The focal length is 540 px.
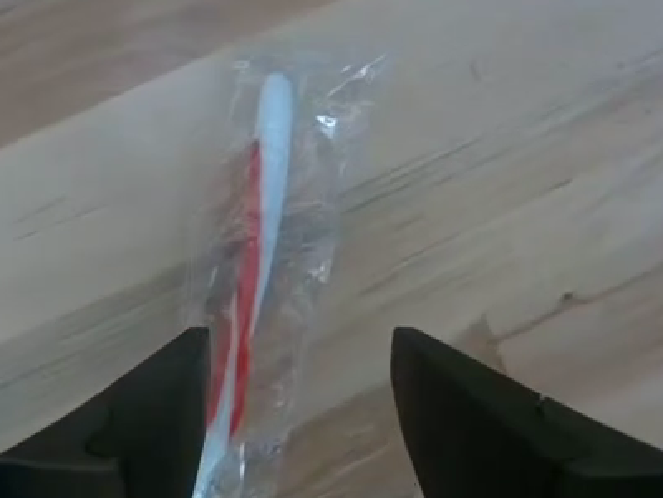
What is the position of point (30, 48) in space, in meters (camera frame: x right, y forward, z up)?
(-0.071, 0.119, 0.048)

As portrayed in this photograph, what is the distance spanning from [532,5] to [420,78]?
3.4cm

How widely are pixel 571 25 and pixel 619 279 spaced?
69mm

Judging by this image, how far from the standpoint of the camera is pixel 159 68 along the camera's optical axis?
0.414 feet

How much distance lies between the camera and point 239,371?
13.9 centimetres

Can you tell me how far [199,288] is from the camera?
13.4cm

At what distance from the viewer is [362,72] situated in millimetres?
137

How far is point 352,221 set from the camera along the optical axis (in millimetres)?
141

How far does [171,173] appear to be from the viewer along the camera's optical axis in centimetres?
13.0

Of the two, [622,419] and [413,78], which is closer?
[413,78]

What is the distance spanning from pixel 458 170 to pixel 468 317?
0.040 metres

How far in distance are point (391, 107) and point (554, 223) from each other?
5.4 cm

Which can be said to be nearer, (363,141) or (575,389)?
(363,141)

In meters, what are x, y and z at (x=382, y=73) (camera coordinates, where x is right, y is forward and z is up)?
(0.012, 0.138, 0.044)

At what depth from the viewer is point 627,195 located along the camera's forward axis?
0.156 m

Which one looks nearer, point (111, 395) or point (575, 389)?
point (111, 395)

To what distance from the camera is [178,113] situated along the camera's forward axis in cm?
12.8

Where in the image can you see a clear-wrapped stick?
[256,268]
